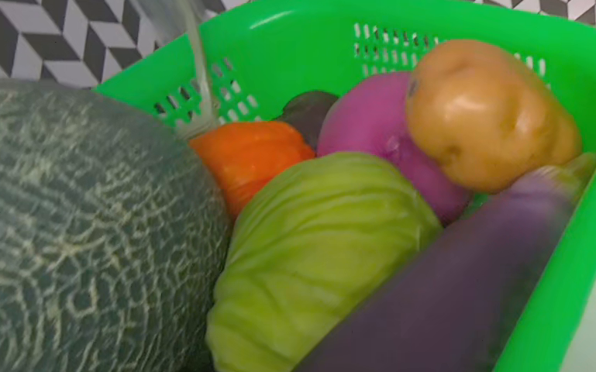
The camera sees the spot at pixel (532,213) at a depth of 16.7 centimetres.
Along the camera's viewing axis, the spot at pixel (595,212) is 15.0 centimetres out.
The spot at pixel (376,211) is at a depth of 18.2 centimetres.
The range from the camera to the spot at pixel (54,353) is 18.2 centimetres.
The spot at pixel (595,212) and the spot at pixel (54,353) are 15.9 centimetres apart.
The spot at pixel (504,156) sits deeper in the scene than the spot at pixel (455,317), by 4.4 centimetres.
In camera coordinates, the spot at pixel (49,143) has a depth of 18.8 centimetres.
